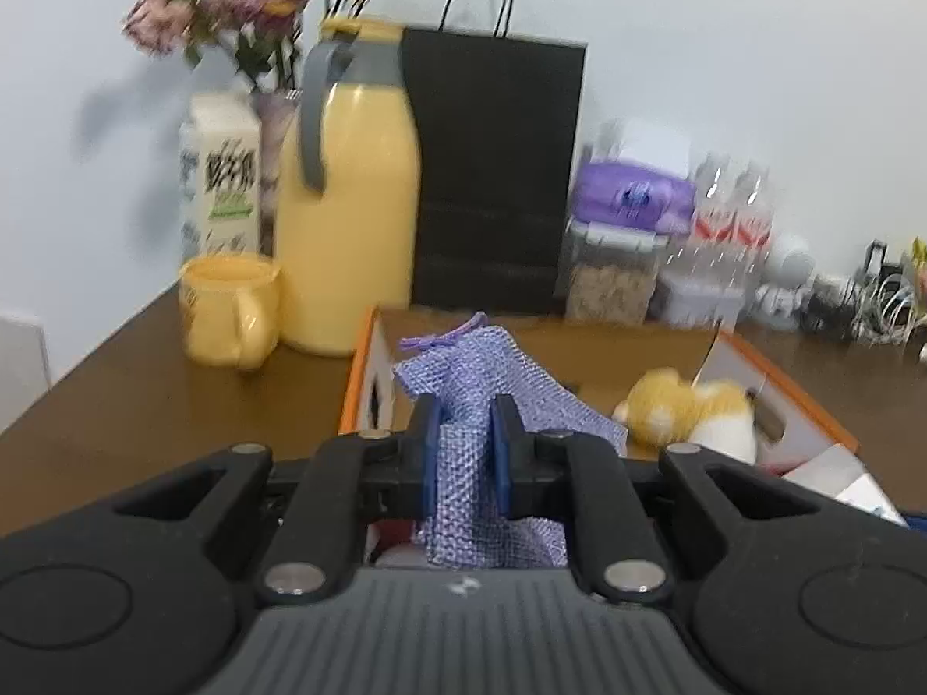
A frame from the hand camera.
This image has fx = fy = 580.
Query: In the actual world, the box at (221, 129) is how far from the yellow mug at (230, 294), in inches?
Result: ~7.8 in
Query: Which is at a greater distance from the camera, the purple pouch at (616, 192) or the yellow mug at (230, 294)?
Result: the purple pouch
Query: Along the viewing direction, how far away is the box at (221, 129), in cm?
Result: ~56.2 cm
